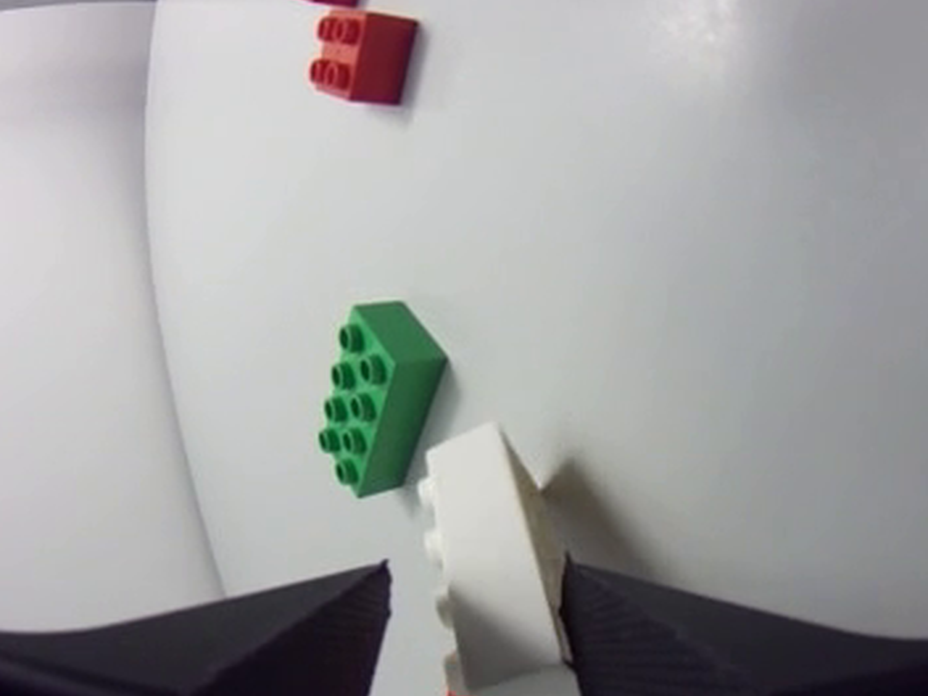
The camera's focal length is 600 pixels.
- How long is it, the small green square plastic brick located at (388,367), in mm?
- around 64 millimeters
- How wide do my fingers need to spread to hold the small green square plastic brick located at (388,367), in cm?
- Something like 3.3 centimeters.
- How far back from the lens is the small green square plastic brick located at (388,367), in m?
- Depth: 0.176 meters.
